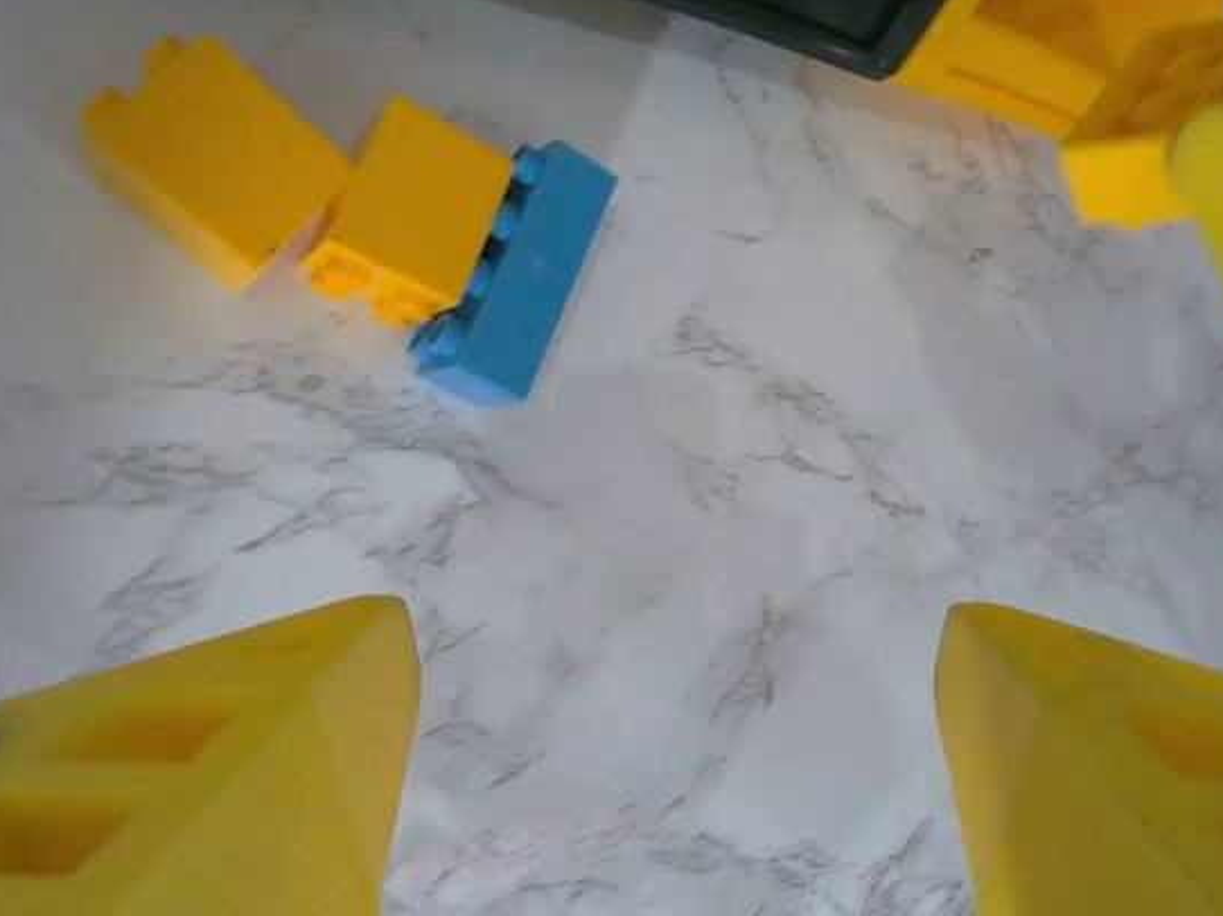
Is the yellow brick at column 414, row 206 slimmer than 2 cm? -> no
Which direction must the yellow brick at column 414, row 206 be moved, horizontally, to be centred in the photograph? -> right
